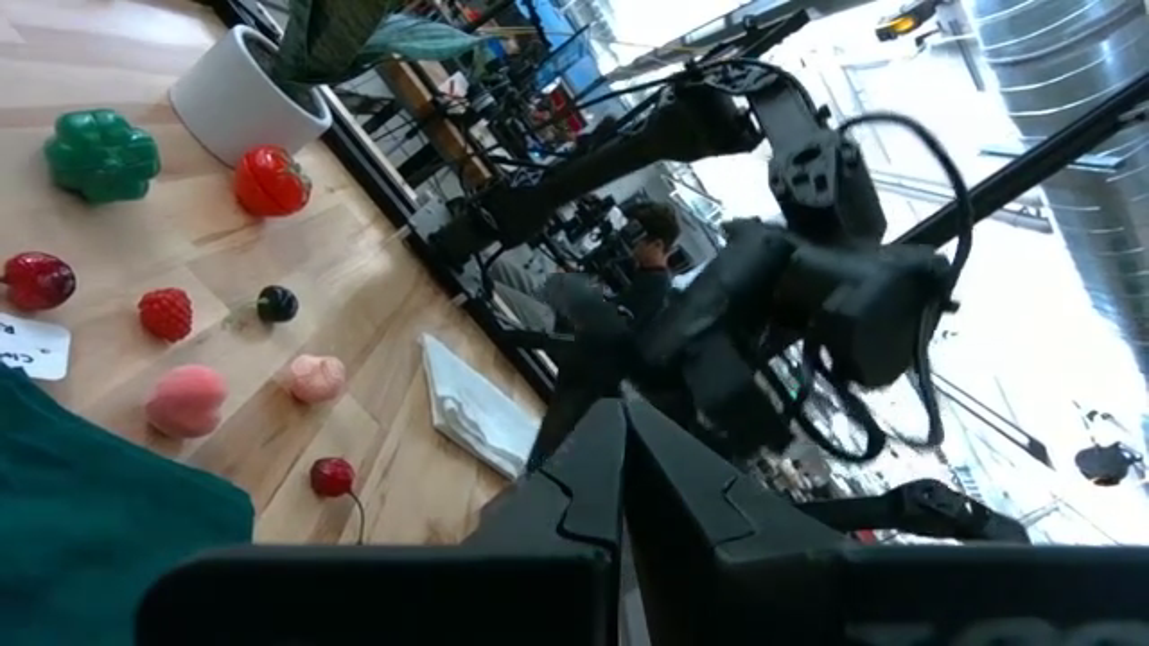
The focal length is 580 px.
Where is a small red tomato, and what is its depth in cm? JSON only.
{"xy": [273, 185], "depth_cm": 43.7}
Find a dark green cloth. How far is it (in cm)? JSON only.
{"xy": [114, 512], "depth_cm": 21.5}
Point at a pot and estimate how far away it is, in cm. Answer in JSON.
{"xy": [237, 110], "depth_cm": 44.2}
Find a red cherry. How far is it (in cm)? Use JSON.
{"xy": [38, 277], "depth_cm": 24.2}
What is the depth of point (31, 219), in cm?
27.5
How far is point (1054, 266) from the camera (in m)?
2.78
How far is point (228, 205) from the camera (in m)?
0.43
